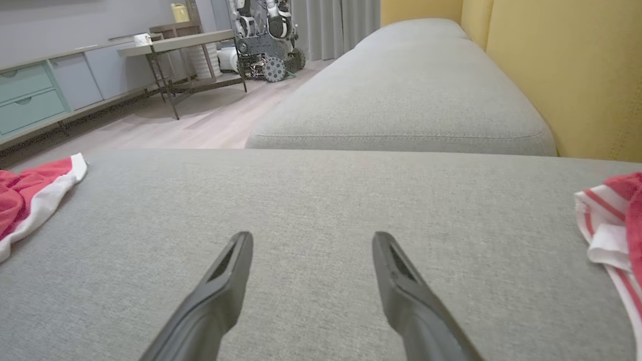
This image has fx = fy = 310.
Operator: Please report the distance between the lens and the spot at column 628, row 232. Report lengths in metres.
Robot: That's 0.165 m.
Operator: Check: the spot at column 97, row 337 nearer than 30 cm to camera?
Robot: Yes.
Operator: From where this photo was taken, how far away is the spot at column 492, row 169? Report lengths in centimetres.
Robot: 30.7 cm.
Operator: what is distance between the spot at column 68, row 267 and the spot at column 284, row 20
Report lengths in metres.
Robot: My estimate is 2.916 m.
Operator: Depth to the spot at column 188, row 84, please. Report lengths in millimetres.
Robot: 2744 mm, roughly.
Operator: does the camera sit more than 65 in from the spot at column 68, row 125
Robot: Yes.
